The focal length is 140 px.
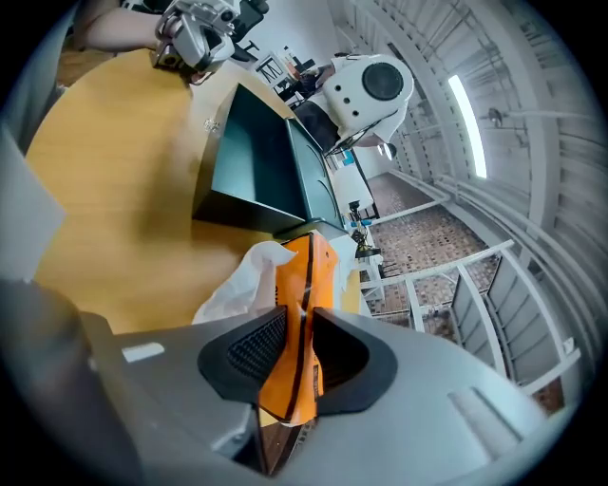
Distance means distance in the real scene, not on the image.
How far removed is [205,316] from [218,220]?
0.091m

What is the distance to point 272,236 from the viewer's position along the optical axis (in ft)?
0.648

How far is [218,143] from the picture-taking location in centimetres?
9.8

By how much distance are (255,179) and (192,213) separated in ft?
0.375

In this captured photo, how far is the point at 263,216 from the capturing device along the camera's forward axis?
142 millimetres

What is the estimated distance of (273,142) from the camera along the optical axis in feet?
0.819

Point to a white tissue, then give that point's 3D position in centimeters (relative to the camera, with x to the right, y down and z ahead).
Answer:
[238,286], at (-5.8, 4.1, 11.8)

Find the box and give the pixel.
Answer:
(306, 276)

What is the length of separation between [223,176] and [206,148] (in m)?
0.041

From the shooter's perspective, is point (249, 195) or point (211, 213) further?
point (249, 195)

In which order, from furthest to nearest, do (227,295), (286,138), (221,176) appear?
(286,138) > (221,176) > (227,295)

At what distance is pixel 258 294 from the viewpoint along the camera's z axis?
122mm

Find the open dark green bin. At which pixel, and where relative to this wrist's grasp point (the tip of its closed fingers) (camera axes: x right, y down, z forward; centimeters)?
(257, 172), offset (-6.7, -16.3, 10.5)

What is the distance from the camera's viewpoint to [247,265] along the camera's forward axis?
4.93 inches

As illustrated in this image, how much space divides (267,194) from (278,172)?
0.054 m

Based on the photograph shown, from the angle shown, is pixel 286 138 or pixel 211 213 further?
pixel 286 138

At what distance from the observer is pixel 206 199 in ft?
0.320

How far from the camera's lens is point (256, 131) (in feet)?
0.733

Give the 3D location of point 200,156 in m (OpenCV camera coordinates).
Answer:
(-0.122, -0.100, 0.134)

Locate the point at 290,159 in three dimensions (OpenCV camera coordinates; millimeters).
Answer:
(-23, -134, 220)
